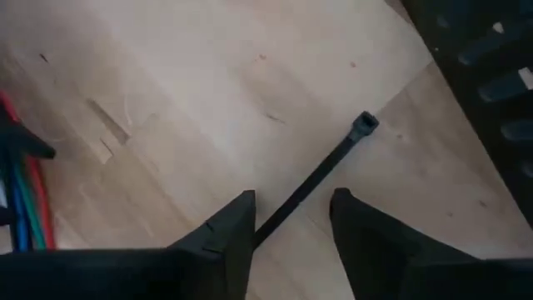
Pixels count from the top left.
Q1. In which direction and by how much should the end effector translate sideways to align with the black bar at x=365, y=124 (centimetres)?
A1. right 2.4 centimetres

